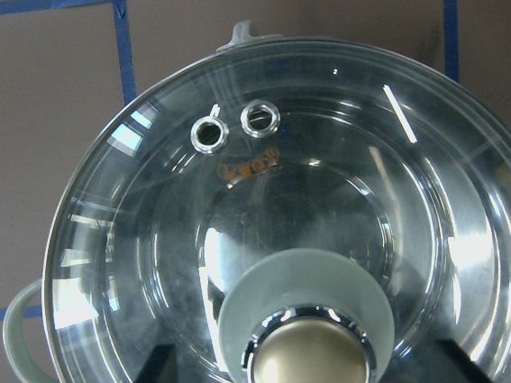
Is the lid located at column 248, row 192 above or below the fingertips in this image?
The lid located at column 248, row 192 appears above the fingertips in the image.
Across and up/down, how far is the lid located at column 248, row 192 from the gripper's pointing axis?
Move the gripper 1.1 inches left and 2.0 inches up.
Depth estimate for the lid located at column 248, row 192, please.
Somewhere near 11.0 inches.
